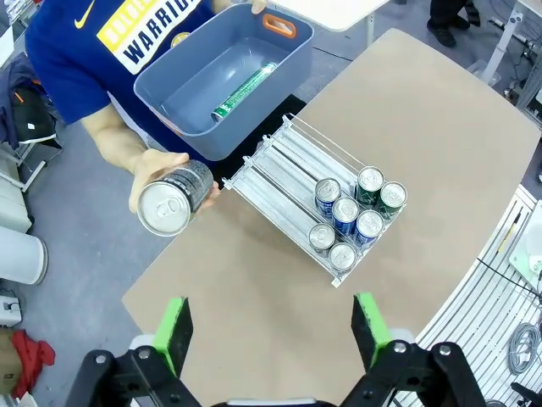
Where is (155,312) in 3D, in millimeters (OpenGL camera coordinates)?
(-307, -278, -728)

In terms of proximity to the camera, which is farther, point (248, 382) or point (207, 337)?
point (207, 337)

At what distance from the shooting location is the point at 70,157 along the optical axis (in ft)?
7.108

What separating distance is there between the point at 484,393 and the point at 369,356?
882 mm

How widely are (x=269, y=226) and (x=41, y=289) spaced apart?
2.210 meters

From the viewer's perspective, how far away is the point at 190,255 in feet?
2.472

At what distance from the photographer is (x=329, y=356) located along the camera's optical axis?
61.8 cm

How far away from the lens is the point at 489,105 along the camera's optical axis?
0.699m

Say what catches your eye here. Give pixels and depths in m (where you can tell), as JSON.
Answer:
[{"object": "green can", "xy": [244, 90]}, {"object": "tub", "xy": [183, 103], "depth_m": 0.531}, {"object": "black can", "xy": [174, 200], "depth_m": 0.266}]

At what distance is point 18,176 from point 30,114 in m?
0.843

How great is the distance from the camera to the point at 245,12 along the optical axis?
51.5 centimetres

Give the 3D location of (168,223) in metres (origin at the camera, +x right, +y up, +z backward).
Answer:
(-0.097, -0.016, -0.272)

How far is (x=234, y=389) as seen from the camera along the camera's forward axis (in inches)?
24.95

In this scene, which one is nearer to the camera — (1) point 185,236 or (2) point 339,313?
(2) point 339,313

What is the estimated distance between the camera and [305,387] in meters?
0.606

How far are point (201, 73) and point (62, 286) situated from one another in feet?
6.789

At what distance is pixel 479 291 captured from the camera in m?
0.693

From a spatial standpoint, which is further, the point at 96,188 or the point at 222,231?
the point at 96,188
